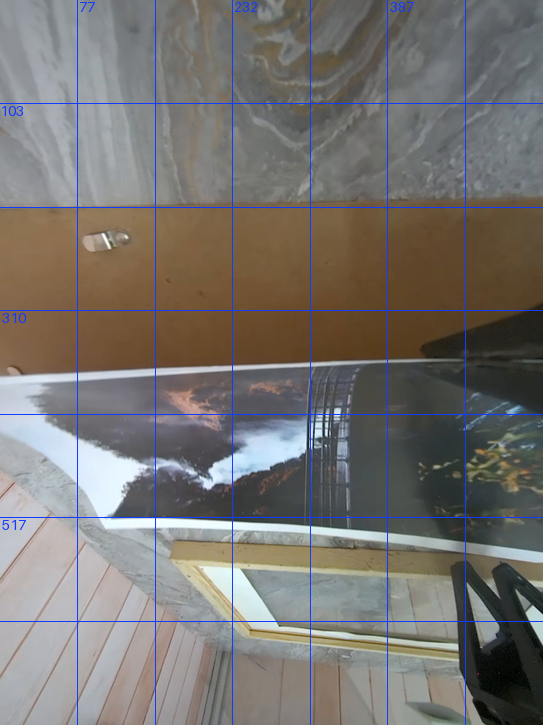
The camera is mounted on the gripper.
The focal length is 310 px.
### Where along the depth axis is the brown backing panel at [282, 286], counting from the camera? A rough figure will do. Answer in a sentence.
Along the camera's viewing axis, the brown backing panel at [282, 286] is 0.15 metres out.

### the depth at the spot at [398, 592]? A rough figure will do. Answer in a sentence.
The spot at [398, 592] lies at roughly 0.38 metres from the camera.

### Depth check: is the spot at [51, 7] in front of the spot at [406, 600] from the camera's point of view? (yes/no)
yes

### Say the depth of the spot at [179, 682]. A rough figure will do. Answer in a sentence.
Along the camera's viewing axis, the spot at [179, 682] is 0.60 metres out.

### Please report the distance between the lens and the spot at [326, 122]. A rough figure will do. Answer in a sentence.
Seen from the camera, the spot at [326, 122] lies at a depth of 0.11 metres.

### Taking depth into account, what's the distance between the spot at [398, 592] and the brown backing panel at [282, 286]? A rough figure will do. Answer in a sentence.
The vector from the spot at [398, 592] to the brown backing panel at [282, 286] has a length of 0.42 metres.

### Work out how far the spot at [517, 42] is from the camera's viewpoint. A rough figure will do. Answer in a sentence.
Looking through the camera, the spot at [517, 42] is about 0.10 metres away.

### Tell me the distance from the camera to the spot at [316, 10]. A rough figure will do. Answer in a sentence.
In camera coordinates, the spot at [316, 10] has a depth of 0.10 metres.

